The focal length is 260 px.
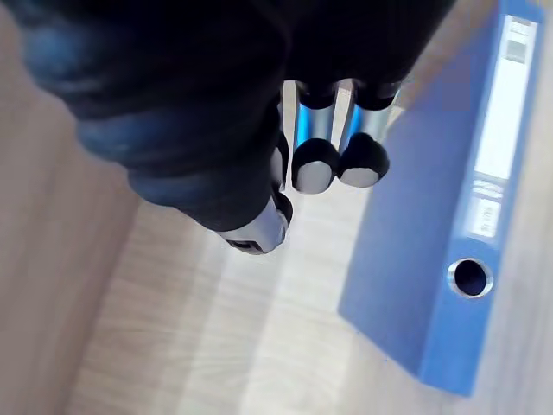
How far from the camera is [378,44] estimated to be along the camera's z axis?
2.61 inches

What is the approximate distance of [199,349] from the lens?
350 millimetres

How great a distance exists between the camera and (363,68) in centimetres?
7.5

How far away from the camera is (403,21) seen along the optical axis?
0.198 feet

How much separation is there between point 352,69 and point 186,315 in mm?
358

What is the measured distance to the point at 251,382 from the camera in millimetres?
349

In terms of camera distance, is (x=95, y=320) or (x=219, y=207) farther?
(x=95, y=320)

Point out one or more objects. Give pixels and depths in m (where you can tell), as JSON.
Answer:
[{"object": "pale wooden shelf", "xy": [191, 347], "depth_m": 0.350}, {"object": "blue lever-arch folder", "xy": [449, 217]}]

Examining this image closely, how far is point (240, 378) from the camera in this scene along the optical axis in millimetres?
349

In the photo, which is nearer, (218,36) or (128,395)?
(218,36)

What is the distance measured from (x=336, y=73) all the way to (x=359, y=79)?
13mm

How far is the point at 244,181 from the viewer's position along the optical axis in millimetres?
66

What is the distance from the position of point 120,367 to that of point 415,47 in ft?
1.446

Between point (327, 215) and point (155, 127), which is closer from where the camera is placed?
point (155, 127)

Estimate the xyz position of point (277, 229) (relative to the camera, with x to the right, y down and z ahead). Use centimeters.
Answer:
(0.4, 0.4, 10.4)

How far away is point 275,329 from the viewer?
0.357 metres

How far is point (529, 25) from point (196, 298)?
413 mm

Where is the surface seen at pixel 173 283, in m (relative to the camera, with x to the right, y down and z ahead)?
(-0.133, 0.090, 0.360)
